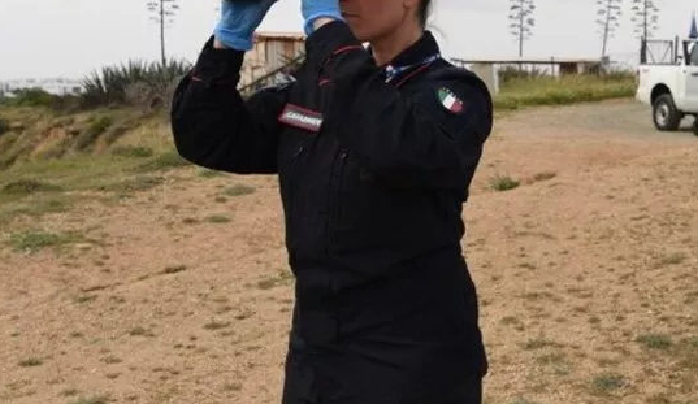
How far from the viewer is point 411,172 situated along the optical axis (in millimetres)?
1883

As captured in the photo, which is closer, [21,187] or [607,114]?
[21,187]

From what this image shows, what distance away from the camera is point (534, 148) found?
14.2m

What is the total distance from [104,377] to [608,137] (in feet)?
38.1

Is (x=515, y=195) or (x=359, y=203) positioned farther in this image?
(x=515, y=195)

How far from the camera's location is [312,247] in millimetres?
2039

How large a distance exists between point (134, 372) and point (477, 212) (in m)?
4.73

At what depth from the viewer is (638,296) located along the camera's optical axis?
6.69 m

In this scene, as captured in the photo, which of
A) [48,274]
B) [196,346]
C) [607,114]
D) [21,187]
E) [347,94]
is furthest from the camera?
[607,114]

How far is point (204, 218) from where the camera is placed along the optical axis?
10459mm

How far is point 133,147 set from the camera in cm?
1747

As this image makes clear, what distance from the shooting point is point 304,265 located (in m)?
2.07

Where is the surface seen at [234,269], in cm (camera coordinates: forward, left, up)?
(835, 85, -50)

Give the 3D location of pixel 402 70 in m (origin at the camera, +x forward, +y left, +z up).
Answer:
(2.08, -0.10, 0.25)

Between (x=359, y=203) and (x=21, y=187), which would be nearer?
(x=359, y=203)

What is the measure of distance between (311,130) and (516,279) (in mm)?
5454

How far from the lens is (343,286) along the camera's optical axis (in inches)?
78.7

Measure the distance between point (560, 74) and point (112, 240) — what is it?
2540cm

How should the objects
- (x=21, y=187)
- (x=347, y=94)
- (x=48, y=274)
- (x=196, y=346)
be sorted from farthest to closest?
(x=21, y=187), (x=48, y=274), (x=196, y=346), (x=347, y=94)

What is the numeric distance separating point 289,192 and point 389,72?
0.98ft

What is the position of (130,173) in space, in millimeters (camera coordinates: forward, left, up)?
(13767, 2663, 351)

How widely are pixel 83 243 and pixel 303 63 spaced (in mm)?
7656

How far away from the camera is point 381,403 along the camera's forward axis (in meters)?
1.96
